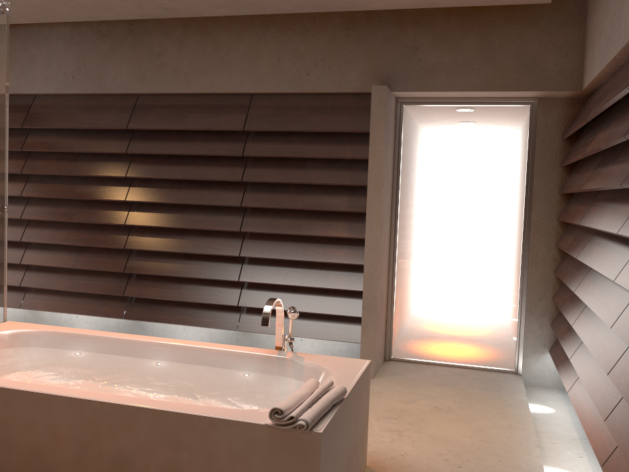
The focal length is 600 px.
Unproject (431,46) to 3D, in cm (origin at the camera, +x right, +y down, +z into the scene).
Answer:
(82, -132, 417)

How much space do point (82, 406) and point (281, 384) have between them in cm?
84

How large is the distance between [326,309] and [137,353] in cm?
171

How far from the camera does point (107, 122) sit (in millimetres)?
4824

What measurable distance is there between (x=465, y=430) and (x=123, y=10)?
11.7 ft

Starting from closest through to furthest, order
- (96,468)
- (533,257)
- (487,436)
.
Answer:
(96,468) < (487,436) < (533,257)

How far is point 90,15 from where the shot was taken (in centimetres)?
444

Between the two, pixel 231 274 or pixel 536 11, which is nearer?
pixel 536 11

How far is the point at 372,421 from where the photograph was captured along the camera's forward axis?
338cm

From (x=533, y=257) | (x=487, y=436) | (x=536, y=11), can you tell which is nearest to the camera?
(x=487, y=436)

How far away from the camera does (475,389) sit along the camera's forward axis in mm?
4025

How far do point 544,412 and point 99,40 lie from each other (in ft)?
14.1

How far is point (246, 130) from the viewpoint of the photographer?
14.8 feet

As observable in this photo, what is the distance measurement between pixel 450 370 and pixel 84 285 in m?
2.99

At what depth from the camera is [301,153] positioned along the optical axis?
4399 mm

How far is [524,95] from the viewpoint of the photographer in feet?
13.7

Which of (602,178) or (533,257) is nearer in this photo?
(602,178)

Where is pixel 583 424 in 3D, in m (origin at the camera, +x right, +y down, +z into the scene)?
(1.29, 0.90, 2.87)

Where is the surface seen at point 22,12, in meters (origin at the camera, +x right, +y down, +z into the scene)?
(-2.14, -1.64, 4.44)

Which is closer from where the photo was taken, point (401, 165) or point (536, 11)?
point (536, 11)

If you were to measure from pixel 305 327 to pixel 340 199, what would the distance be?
3.22 feet

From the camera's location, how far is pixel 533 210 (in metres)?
4.30

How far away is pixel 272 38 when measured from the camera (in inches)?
176
